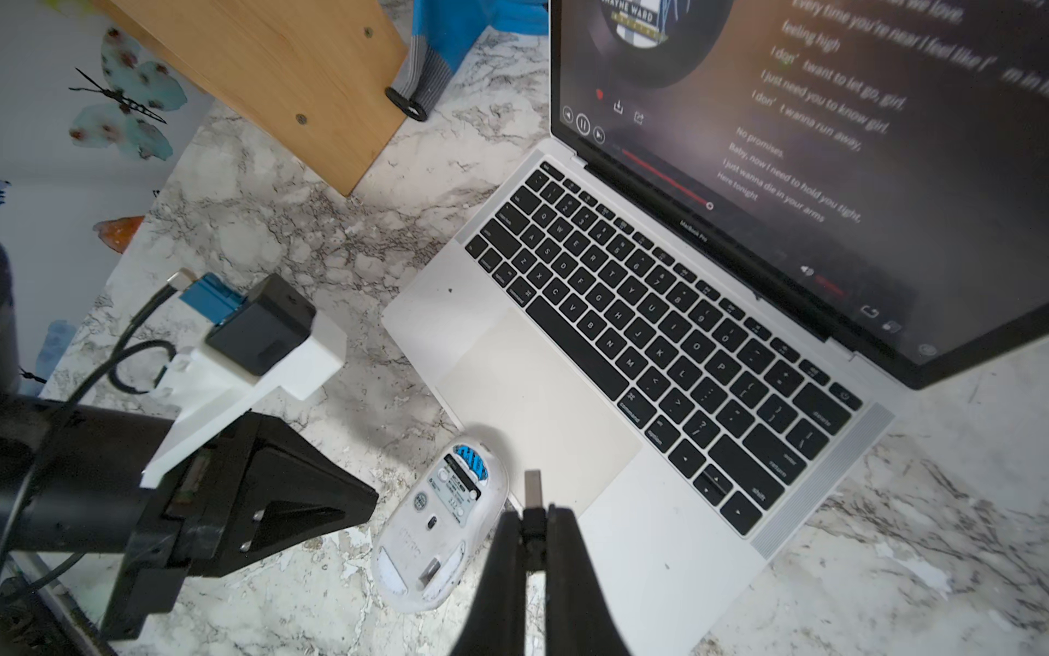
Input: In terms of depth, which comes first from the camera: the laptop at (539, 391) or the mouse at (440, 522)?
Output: mouse
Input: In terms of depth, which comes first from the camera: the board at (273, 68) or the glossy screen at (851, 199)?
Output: glossy screen
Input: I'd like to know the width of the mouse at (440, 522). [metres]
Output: 0.056
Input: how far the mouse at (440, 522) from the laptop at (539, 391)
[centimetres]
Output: 10.2
